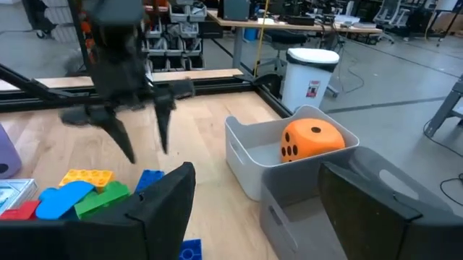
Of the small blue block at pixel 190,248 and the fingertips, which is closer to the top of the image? the fingertips
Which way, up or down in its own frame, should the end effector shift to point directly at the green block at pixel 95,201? down
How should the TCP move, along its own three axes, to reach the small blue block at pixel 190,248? left by 5.9 cm, down by 16.5 cm, forward by 10.7 cm
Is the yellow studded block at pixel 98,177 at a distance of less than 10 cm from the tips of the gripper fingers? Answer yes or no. no
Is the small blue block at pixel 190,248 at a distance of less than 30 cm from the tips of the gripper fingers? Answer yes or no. yes
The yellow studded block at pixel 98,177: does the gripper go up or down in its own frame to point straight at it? down
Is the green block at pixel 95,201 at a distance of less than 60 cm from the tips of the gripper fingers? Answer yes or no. yes
